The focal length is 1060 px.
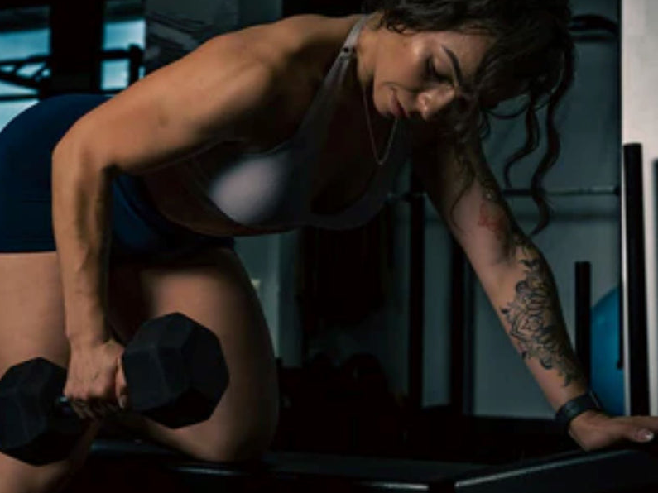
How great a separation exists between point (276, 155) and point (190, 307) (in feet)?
1.39

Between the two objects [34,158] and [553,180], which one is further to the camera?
[553,180]

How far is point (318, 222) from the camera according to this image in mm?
1471

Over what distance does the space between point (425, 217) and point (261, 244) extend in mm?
1336

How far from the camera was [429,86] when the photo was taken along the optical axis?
1.24 meters

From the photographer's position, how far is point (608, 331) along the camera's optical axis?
11.1ft

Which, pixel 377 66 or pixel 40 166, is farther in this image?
pixel 40 166

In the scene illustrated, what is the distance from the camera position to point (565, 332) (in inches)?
62.3

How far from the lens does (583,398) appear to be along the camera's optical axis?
1.50 meters

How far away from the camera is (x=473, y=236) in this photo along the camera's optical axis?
5.22 feet

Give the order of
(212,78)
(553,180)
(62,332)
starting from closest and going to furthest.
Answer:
(212,78), (62,332), (553,180)

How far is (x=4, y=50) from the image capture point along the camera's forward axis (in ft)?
27.5

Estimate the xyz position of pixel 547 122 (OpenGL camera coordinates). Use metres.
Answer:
(0.29, 0.16, -1.41)

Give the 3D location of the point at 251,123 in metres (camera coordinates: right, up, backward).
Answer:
(-0.09, 0.15, -1.27)

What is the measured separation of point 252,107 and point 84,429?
0.49 m

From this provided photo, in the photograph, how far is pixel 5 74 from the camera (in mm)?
7917

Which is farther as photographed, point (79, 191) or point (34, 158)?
point (34, 158)

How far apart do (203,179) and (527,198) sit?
3.87 m

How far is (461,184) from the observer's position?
1.59m

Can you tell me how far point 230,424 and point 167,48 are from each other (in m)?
2.29

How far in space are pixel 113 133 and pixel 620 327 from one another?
110 centimetres

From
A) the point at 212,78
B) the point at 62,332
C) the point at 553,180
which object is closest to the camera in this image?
the point at 212,78

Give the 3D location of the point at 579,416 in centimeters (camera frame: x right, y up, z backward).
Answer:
(35, -23, -148)
